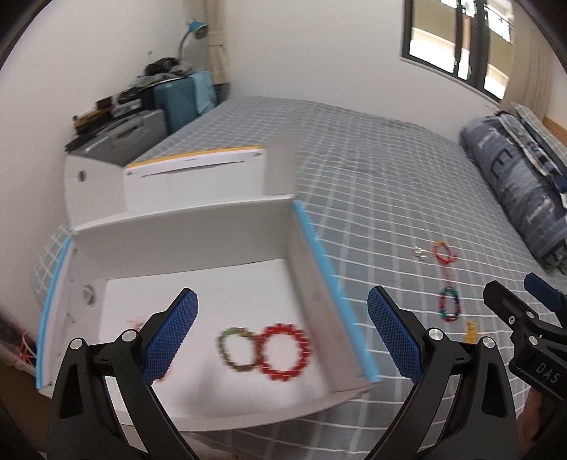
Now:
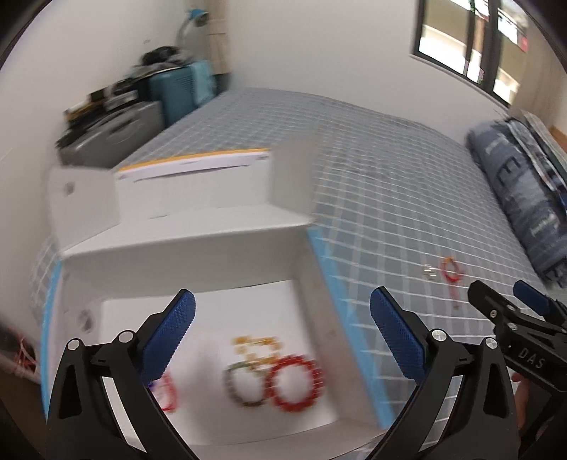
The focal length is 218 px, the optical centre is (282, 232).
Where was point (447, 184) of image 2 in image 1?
[440, 178]
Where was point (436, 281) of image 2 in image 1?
[427, 262]
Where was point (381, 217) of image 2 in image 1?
[372, 207]
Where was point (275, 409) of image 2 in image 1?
[265, 376]
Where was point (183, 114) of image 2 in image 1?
[185, 122]
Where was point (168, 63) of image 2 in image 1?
[170, 74]
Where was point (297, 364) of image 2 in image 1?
[287, 332]
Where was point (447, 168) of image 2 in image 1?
[440, 164]
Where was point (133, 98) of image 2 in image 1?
[138, 106]
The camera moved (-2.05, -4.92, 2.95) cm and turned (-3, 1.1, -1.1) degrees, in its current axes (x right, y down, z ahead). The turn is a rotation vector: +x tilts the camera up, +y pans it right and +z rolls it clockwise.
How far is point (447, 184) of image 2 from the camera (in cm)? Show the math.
Same point in image 1: (440, 178)
Lens distortion: too large to triangulate
Depth by eye ≈ 63.8 cm
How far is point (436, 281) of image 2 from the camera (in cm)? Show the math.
Same point in image 1: (427, 262)
Lens distortion: too large to triangulate
Depth by eye ≈ 33.8 cm
